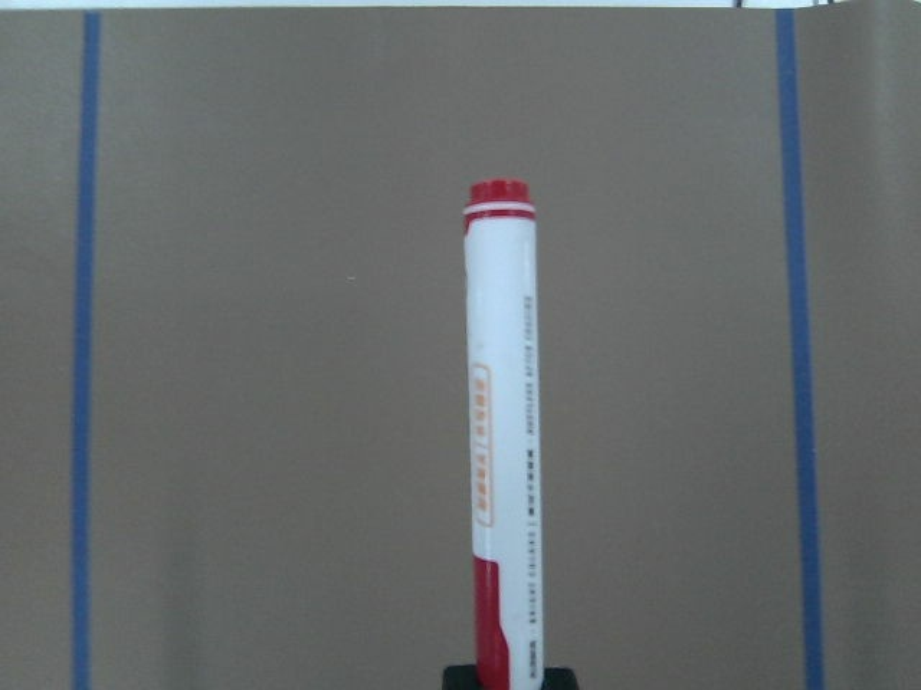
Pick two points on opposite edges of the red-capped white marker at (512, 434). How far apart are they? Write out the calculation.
Actual size ≈ 1.3 cm
Edge pixels: (471, 435), (539, 434)
Size in the image = √((539 − 471)² + (435 − 434)²) = 68 px
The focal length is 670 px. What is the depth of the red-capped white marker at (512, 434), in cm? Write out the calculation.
Distance from the camera = focal length × actual size ÷ size in the image = 670 × 1.3 ÷ 68 = 12.8 cm
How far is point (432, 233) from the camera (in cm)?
37.4
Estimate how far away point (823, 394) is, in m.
0.363
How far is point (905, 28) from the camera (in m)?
0.371
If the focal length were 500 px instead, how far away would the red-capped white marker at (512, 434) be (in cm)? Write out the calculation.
Distance from the camera = focal length × actual size ÷ size in the image = 500 × 1.3 ÷ 68 = 9.6 cm
